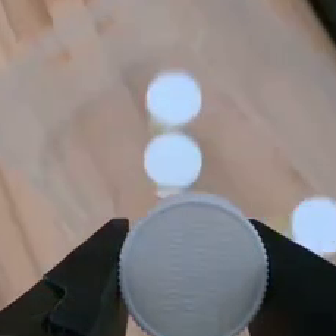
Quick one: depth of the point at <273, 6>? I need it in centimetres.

The camera is 31.5 cm from the point at <273, 6>.

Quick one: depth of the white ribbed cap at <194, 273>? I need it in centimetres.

The camera is 8.1 cm from the white ribbed cap at <194, 273>.

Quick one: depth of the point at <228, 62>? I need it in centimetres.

The camera is 30.3 cm from the point at <228, 62>.

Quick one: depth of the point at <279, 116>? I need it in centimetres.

The camera is 29.7 cm from the point at <279, 116>.

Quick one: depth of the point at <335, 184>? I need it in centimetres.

The camera is 29.1 cm from the point at <335, 184>.

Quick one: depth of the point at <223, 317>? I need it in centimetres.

The camera is 8.1 cm from the point at <223, 317>.

